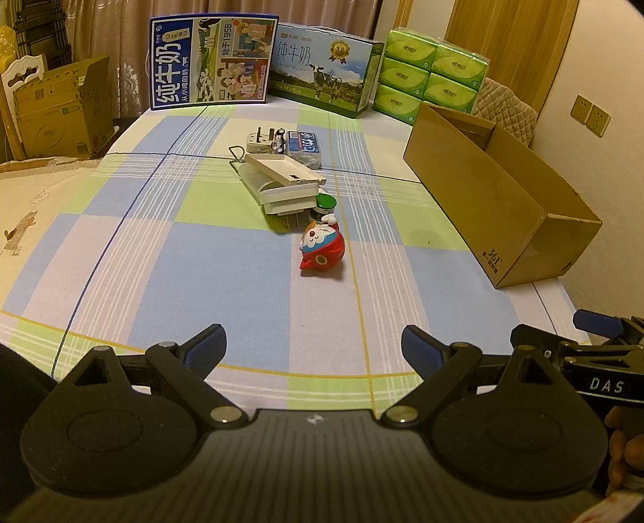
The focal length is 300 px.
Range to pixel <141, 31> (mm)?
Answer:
1106
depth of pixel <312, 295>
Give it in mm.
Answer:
301
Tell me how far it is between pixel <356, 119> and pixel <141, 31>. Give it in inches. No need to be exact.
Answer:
58
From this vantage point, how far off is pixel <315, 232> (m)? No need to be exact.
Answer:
0.30
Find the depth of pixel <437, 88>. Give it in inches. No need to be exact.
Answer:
25
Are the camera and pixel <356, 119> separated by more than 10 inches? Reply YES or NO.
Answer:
YES
